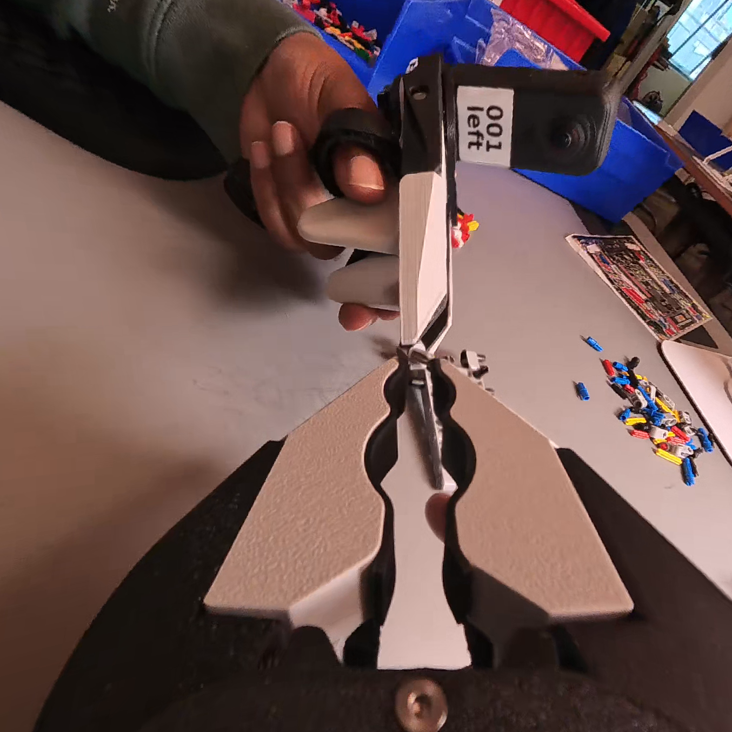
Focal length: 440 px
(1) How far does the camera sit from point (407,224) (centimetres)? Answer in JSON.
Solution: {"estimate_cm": 15.9}
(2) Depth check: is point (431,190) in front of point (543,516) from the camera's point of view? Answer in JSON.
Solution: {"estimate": false}
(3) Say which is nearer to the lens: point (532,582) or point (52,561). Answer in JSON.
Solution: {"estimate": "point (532,582)"}
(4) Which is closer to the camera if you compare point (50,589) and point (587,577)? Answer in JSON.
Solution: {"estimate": "point (587,577)"}
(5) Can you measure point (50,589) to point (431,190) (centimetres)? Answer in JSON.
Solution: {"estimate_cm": 17.6}
